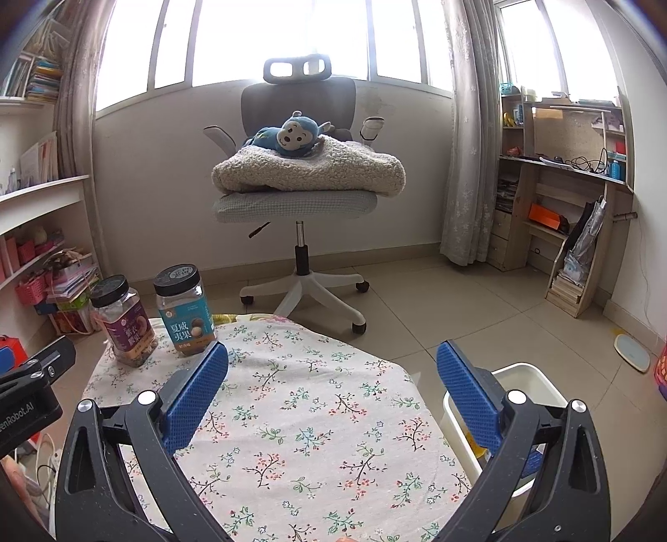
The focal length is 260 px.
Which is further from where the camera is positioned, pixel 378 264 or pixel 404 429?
pixel 378 264

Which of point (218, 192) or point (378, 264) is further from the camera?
point (378, 264)

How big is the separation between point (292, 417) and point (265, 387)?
77 mm

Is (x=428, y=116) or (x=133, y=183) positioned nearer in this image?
(x=133, y=183)

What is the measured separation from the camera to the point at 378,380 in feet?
1.276

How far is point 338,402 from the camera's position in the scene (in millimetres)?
352

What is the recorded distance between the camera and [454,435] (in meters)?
0.280

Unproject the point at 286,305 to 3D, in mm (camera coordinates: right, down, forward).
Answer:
(-172, 116, 913)

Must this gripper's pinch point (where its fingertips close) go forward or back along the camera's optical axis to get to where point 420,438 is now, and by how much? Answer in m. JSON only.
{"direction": "forward", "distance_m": 0.151}

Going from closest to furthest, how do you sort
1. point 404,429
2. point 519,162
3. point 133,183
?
point 404,429
point 133,183
point 519,162

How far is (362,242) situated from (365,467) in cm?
129.2

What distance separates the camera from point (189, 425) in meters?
0.068

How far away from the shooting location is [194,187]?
108.5 centimetres

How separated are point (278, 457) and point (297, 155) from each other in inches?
29.02

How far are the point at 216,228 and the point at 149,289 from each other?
1.791 feet

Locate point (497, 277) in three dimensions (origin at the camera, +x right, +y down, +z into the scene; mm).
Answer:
(970, 24, 1302)

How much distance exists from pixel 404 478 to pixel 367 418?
0.355 ft

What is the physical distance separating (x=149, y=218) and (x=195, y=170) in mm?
353

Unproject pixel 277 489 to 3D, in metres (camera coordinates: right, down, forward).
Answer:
(-0.066, 0.256, 0.219)

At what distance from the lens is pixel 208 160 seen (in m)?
1.057

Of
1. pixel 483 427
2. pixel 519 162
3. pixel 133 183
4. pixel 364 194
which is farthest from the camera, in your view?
pixel 519 162

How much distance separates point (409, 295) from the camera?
115.8 centimetres

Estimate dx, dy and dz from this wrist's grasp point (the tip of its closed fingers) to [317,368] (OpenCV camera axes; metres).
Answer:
(-0.029, 0.124, 0.283)

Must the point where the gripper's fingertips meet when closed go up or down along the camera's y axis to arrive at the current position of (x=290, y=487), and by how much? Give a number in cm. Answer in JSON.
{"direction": "down", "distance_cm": 21.7}

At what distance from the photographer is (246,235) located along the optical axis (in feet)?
4.157

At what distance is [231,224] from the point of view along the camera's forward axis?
122.1 centimetres

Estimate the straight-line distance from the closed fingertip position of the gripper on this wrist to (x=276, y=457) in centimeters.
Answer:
25.3
